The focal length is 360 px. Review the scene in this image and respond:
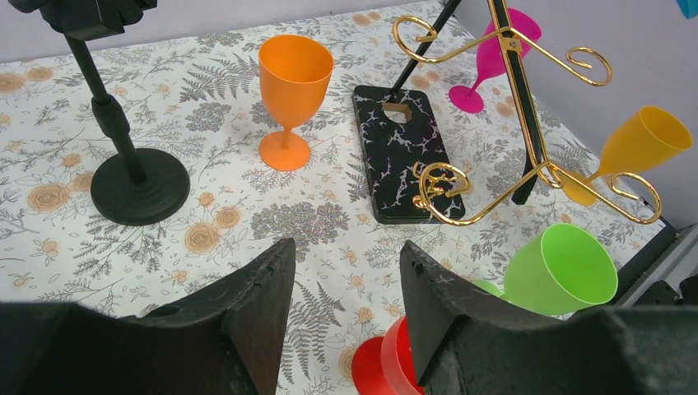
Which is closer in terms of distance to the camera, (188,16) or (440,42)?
(188,16)

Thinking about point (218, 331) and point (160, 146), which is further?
point (160, 146)

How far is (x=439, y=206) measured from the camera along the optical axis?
20.53 inches

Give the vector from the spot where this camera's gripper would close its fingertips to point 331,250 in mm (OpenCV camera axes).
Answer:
(-23, 46, 317)

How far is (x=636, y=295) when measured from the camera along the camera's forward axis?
0.54 m

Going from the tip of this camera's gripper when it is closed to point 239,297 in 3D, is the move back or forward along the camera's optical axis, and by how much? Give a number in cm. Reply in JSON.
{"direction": "back", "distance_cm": 6.5}

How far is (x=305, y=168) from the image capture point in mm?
524

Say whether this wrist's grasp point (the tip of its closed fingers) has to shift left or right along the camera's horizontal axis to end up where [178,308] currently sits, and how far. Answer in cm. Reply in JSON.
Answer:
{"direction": "left", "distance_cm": 3.5}

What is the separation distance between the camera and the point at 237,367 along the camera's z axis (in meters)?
0.07

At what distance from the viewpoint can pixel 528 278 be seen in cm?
34.9

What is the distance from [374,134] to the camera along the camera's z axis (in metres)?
0.56

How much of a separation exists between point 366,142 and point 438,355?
1.604 feet

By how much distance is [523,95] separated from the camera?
33.4 cm

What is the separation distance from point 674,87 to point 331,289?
0.71 m

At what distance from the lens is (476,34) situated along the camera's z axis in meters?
0.90

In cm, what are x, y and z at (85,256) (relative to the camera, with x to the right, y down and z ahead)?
(-29.7, 6.1, 39.1)

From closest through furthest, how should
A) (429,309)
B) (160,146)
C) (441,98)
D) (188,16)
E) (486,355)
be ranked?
(486,355) → (429,309) → (160,146) → (188,16) → (441,98)

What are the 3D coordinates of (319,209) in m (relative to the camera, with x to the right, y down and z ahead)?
(-0.043, 0.011, 0.493)

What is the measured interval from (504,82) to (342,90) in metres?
0.38

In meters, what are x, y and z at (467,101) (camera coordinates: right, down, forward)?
(0.229, -0.197, 0.695)

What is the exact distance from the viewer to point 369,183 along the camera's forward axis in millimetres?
524

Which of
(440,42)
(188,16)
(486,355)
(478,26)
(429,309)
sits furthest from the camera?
(478,26)

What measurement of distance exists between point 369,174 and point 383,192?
3.7 cm

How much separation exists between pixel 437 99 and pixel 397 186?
25.2 centimetres

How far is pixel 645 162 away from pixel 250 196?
22.68 inches

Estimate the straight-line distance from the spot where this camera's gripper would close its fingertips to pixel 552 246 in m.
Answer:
0.32

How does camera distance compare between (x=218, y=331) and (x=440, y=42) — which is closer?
(x=218, y=331)
